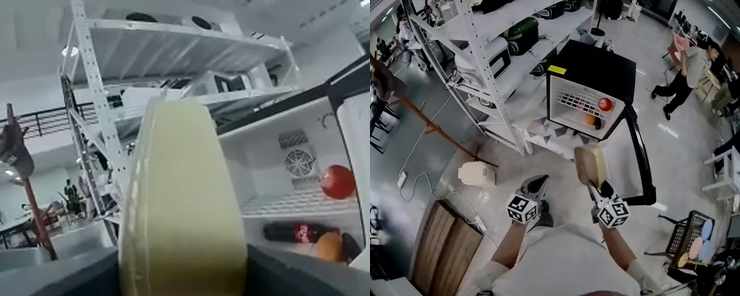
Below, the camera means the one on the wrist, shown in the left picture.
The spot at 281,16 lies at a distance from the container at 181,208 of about 3942 mm.
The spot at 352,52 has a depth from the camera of 3581 mm.
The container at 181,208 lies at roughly 83 mm from the camera.
